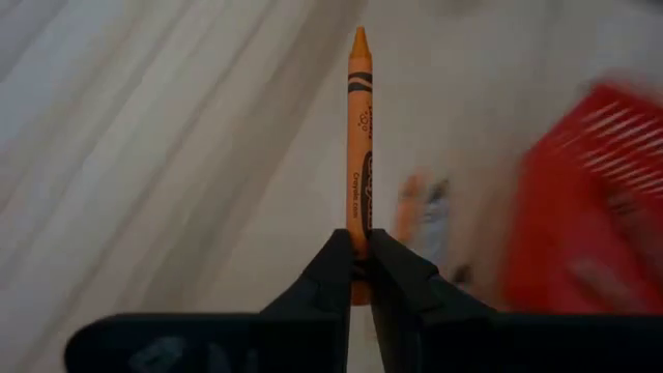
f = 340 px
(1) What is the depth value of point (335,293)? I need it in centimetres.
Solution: I'd estimate 6.5 cm.
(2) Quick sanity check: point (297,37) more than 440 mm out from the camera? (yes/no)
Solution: No
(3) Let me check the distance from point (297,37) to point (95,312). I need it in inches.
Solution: 6.6 in
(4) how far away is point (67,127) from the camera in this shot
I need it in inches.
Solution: It's roughly 6.3 in from the lens.
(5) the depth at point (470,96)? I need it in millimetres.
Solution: Approximately 195 mm.
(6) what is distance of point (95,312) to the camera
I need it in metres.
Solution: Around 0.144 m.
